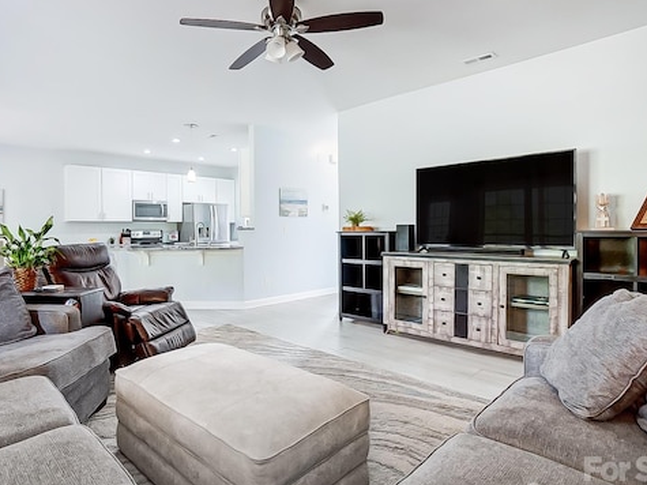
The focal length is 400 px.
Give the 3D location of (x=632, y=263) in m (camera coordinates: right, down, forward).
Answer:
(2.29, 0.16, 3.21)

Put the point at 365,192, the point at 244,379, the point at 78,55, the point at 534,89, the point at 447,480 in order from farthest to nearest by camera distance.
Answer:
1. the point at 365,192
2. the point at 534,89
3. the point at 78,55
4. the point at 244,379
5. the point at 447,480

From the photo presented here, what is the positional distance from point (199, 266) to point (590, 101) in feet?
15.7

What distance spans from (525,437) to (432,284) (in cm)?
272

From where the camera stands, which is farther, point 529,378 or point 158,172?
point 158,172

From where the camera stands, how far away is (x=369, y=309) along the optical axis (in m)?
4.80

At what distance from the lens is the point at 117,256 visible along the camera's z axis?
563 centimetres

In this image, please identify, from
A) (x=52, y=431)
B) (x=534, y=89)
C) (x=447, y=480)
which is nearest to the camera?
(x=447, y=480)

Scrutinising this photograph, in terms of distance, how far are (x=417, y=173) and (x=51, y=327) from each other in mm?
3506

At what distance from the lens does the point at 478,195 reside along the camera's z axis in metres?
3.92

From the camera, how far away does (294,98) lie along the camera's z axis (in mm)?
4564

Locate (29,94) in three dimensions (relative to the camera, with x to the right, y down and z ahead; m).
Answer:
(-3.15, -1.58, 4.00)

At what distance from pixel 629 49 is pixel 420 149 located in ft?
5.98

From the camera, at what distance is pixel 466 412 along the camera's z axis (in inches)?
97.4

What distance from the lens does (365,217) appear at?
5.01m

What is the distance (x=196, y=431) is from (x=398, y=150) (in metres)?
3.97

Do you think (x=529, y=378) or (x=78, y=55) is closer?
(x=529, y=378)

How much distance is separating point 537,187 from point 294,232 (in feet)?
12.2

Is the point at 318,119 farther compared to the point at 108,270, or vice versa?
the point at 318,119

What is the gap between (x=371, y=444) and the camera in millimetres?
2058

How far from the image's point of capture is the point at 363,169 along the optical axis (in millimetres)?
5028

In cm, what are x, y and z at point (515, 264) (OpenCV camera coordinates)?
(160, 19, 353)

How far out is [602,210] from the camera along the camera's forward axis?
3359mm
